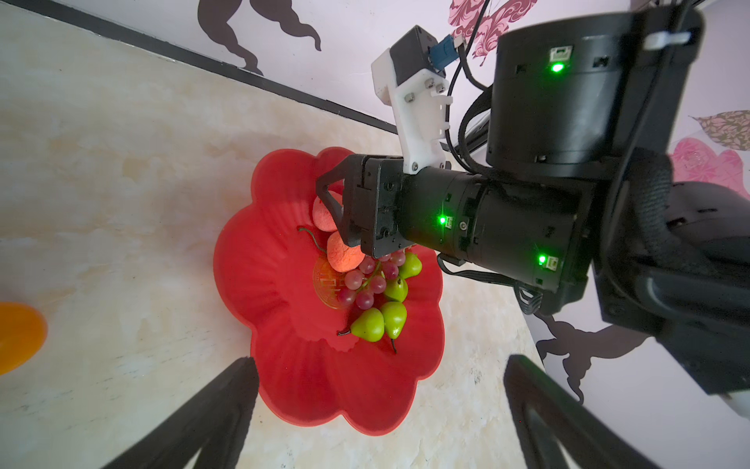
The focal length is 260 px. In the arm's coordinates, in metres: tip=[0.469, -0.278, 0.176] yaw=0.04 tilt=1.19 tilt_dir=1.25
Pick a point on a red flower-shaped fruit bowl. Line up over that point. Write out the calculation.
Red flower-shaped fruit bowl: pixel (326, 375)
Where the gripper would land: (235, 393)
Gap right in the image ≈ 0.067 m
Gap up in the image ≈ 0.013 m
Image right, in the arm's axes = (cos(yaw), sin(yaw)) = (cos(0.04), sin(0.04)) = (0.999, 0.040)
Image up, in the arm's axes = (-sin(yaw), cos(yaw)) = (-0.040, 0.999)
Move = gap right · image right + gap up · image up = 0.067 · (0.999, 0.040) + 0.013 · (-0.040, 0.999) = (0.066, 0.016) m
Target = tip + move = (0.469, -0.278) + (0.066, 0.016) = (0.535, -0.262) m
Distance to move = √(0.066² + 0.016²) = 0.068 m
Lined up before the move (within 0.02 m)? 0.068 ≥ 0.02, so no
